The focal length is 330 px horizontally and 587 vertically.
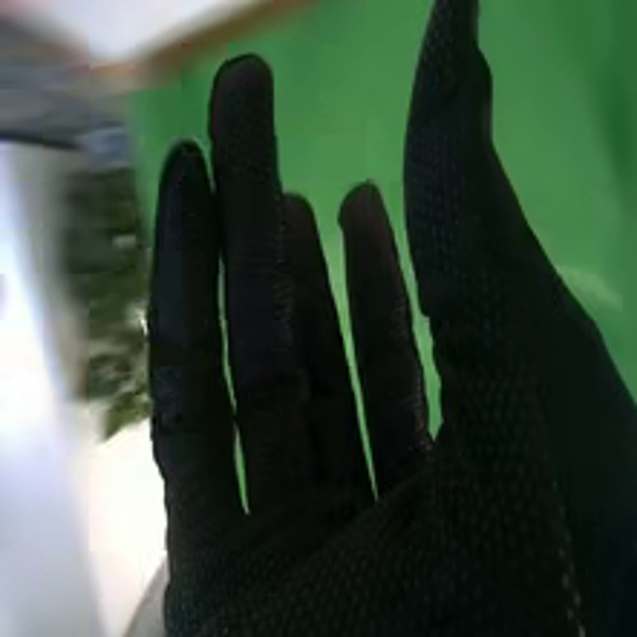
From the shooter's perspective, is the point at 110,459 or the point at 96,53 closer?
the point at 96,53

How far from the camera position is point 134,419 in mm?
2687

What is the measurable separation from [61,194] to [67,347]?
70.1cm

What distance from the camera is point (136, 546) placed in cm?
274.0

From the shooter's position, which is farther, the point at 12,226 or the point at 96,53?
the point at 12,226

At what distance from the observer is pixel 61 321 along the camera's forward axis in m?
2.492

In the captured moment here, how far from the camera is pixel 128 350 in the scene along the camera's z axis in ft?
8.735

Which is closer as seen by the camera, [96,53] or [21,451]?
[96,53]

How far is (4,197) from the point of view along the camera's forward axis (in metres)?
2.260

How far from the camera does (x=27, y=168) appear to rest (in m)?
2.405

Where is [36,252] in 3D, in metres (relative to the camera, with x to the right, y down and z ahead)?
(-2.060, -0.272, 2.384)

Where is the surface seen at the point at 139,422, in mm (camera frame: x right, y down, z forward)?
(-1505, 492, 2753)

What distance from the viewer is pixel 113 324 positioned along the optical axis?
2.628 meters

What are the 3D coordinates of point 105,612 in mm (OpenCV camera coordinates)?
(-1602, 1243, 2449)

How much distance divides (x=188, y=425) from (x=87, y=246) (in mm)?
3083

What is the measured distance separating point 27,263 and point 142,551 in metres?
1.524

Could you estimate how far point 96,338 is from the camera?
262.3cm

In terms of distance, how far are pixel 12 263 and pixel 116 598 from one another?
1558 mm

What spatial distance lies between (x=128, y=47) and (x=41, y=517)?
294.0 centimetres

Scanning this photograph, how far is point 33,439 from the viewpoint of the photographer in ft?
7.698

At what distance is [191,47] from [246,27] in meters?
0.057
